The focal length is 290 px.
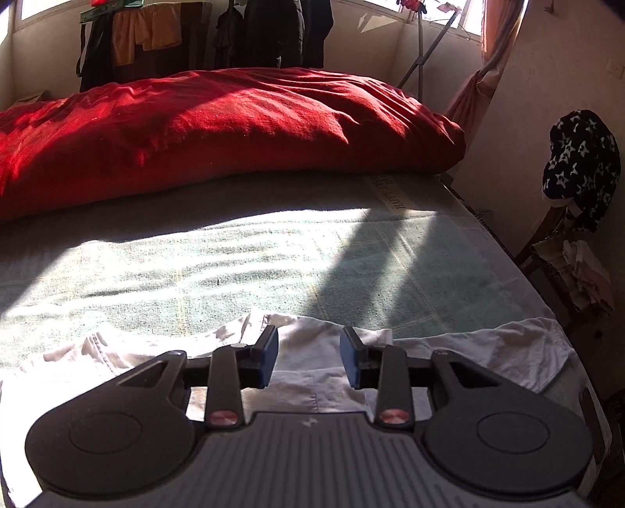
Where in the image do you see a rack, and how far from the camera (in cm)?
(420, 60), 165.9 cm

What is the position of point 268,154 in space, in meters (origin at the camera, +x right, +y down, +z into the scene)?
(-0.070, -0.185, 0.463)

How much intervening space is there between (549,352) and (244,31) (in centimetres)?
175.0

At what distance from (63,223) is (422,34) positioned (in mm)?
2450

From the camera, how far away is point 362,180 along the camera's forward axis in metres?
0.574

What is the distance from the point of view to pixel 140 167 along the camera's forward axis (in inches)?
15.16

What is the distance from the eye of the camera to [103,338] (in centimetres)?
24.6

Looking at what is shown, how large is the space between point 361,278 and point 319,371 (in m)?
0.151

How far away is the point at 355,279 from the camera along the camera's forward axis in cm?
38.2

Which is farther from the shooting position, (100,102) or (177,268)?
(100,102)

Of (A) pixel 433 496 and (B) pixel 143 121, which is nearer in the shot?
(A) pixel 433 496

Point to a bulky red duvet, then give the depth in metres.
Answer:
(234, 125), 0.433 metres

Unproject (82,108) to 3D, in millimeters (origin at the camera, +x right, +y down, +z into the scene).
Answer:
(-549, -377, 464)

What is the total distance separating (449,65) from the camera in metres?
1.497

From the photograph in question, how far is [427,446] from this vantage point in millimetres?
50

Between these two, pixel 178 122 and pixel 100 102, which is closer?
pixel 178 122

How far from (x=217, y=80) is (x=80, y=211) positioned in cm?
43.6

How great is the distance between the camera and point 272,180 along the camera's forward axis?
0.499 m

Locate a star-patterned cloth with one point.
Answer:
(582, 164)

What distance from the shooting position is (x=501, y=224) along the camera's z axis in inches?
52.94
